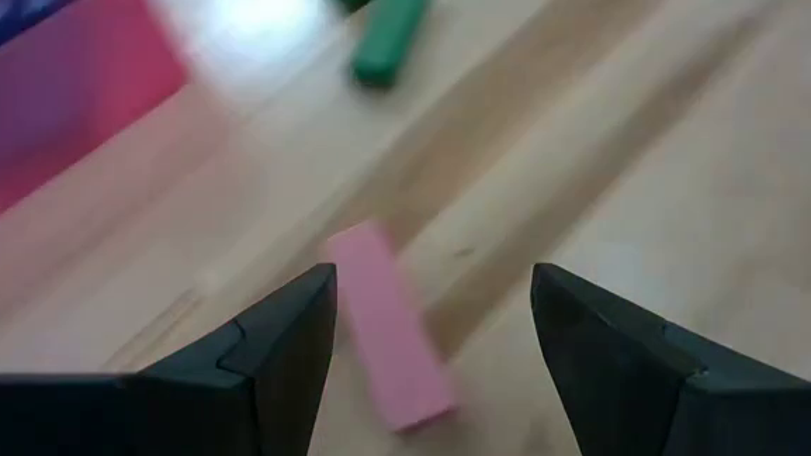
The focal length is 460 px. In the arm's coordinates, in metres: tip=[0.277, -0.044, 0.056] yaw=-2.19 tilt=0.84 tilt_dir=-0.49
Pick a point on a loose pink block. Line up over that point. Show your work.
Loose pink block: at (388, 328)
Going straight down, the gripper lands at: (453, 344)
Offset right in the picture ~ -0.022 m
Offset up in the picture ~ 0.004 m
Picture right, in the arm's axes = (cos(yaw), sin(yaw)) = (cos(-2.19), sin(-2.19)) = (-0.580, -0.814)
Picture up, in the arm's axes = (-sin(yaw), cos(yaw)) = (0.814, -0.580)
Move = offset right * picture right + offset up * picture up = -0.022 * (-0.580, -0.814) + 0.004 * (0.814, -0.580) = (0.016, 0.016) m
New position = tip + move = (0.277, -0.044) + (0.016, 0.016) = (0.293, -0.028) m
Distance to move = sqrt(0.016**2 + 0.016**2) = 0.023 m
Lined up before the move (within 0.02 m)? 0.023 >= 0.02, so no
